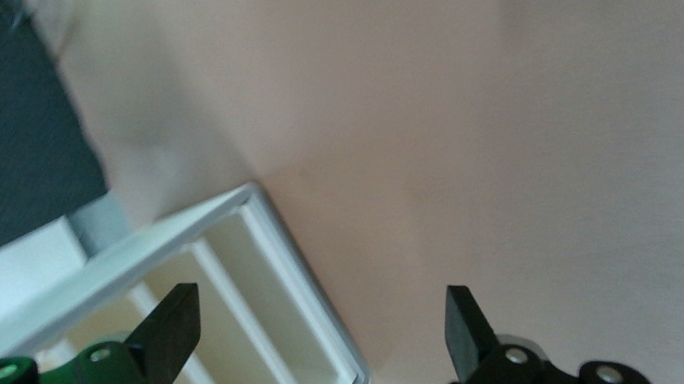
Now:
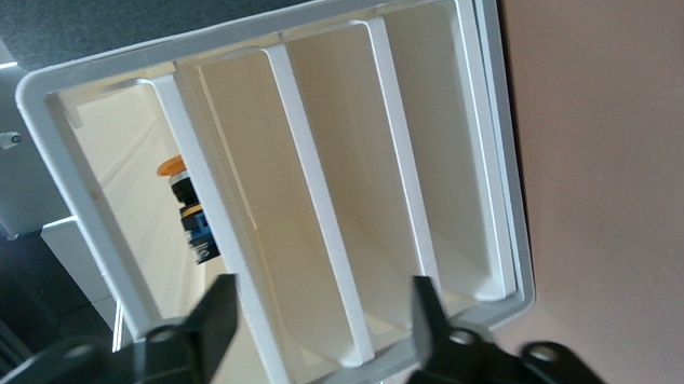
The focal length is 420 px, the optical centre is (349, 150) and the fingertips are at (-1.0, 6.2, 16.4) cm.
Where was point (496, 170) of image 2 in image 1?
[313, 304]
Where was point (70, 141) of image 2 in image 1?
out of view
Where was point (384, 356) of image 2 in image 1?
out of view
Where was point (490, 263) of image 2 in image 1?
[335, 367]
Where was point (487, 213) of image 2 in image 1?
[320, 333]
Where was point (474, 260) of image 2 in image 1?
[326, 370]
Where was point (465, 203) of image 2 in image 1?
[304, 334]
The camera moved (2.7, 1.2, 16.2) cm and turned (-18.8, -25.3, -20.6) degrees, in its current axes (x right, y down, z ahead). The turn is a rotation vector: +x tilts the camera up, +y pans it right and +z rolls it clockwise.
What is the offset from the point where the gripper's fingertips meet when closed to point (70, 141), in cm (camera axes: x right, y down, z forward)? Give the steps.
Match in image 1: out of view, so can't triangulate
Depth ≈ 23.2 cm
Right of the camera ≈ -15.6 cm
Down from the camera ≈ -0.5 cm
From the fingertips = (right, down, depth) - fingertips = (-15.6, -0.5, 23.2) - (-1.0, 6.2, 16.4) = (-14.6, -6.7, 6.8) cm
Would the fingertips close on that exact spot? no
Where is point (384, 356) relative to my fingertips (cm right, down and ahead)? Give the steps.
Match in image 1: out of view, so can't triangulate
Depth ≈ 33.0 cm
Right of the camera ≈ 2.8 cm
Down from the camera ≈ 16.4 cm
From the fingertips = (right, down, depth) - fingertips = (2.8, 16.4, 33.0) - (-1.0, 6.2, 16.4) = (3.8, 10.2, 16.6) cm
Would the fingertips close on that exact spot? no
